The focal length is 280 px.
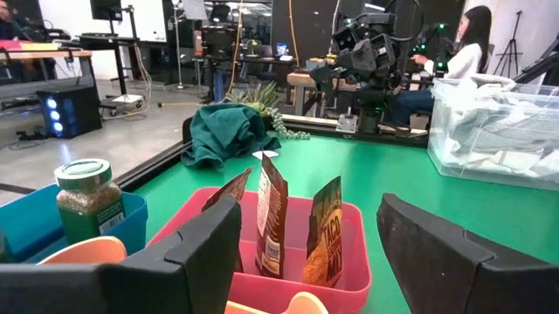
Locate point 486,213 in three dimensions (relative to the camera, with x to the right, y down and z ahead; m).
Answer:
(0.297, 0.077, 0.408)

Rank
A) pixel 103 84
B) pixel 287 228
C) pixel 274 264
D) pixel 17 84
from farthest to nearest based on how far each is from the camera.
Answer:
pixel 103 84, pixel 17 84, pixel 287 228, pixel 274 264

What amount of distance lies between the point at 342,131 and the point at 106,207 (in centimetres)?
54.3

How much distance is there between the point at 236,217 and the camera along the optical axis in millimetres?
93

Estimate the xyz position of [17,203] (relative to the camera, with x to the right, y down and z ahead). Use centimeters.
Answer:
(-26.9, 4.4, 28.6)

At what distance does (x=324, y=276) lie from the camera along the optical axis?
9.69 inches

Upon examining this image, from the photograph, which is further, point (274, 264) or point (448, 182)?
point (448, 182)

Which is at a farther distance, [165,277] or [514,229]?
[514,229]

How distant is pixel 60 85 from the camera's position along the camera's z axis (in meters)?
2.895

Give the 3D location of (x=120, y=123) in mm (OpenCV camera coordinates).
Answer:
(-1811, -414, 3170)

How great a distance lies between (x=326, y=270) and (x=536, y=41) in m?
4.431

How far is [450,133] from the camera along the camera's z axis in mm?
546

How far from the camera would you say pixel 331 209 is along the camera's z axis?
9.36 inches

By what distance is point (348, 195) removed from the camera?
1.418 feet

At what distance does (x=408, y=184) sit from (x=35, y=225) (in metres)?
0.508

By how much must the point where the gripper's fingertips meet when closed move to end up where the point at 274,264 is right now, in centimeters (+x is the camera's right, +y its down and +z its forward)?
(-1.7, 8.4, 16.9)

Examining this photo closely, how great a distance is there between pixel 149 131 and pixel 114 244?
308.8 centimetres

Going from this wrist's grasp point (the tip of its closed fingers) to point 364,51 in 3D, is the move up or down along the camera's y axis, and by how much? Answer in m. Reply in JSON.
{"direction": "up", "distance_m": 0.218}

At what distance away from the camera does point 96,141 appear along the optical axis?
268.5 cm

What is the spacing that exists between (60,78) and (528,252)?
3.882 m

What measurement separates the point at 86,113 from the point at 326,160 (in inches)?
125.12

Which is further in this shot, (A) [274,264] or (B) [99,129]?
(B) [99,129]

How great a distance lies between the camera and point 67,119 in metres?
2.708

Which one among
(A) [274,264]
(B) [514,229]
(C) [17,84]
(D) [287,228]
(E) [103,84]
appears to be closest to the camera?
(A) [274,264]

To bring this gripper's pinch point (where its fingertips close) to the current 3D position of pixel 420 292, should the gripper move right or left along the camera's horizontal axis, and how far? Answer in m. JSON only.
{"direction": "right", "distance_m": 0.028}

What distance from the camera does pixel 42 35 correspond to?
9.552ft

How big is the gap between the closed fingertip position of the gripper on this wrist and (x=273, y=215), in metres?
0.149
